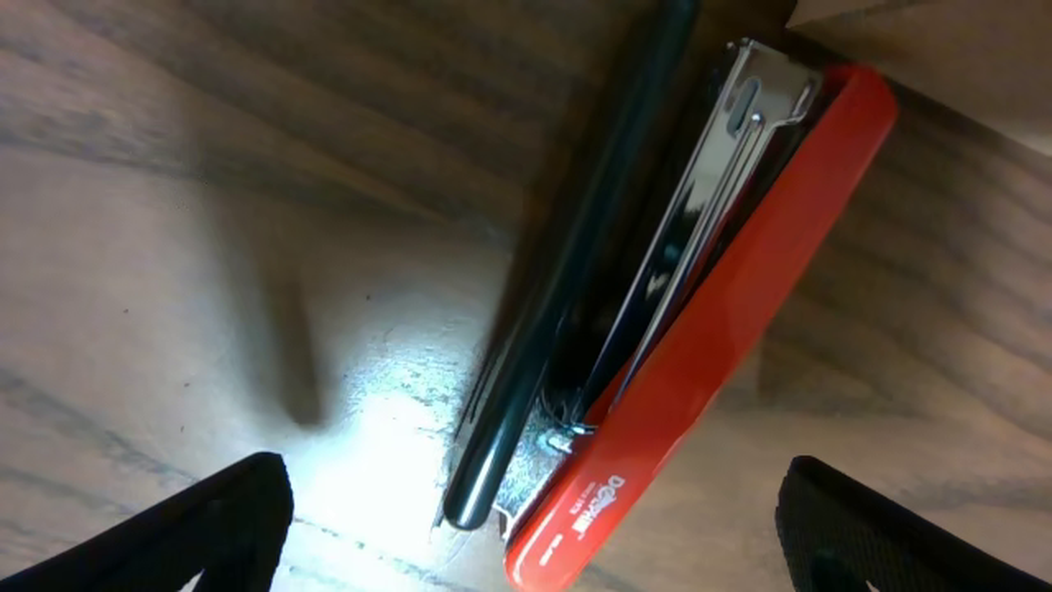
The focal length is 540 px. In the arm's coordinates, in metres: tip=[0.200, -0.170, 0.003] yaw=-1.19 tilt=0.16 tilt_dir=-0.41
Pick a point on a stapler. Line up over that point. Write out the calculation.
Stapler: pixel (641, 323)
Where the gripper would land: (524, 485)
Gap right in the picture ≈ 0.019 m
Gap up in the picture ≈ 0.031 m
Picture right, in the arm's axes = (cos(yaw), sin(yaw)) = (cos(-1.19), sin(-1.19)) = (0.372, -0.928)
Picture up, in the arm's axes = (-sin(yaw), cos(yaw)) = (0.928, 0.372)
Move = gap right * picture right + gap up * picture up = 0.019 * (0.372, -0.928) + 0.031 * (0.928, 0.372) = (0.036, -0.006) m
New position = tip + move = (0.200, -0.170) + (0.036, -0.006) = (0.236, -0.176) m
Distance to move = sqrt(0.036^2 + (-0.006)^2) = 0.036 m
Lined up to begin with (within 0.02 m)? 0.036 >= 0.02, so no
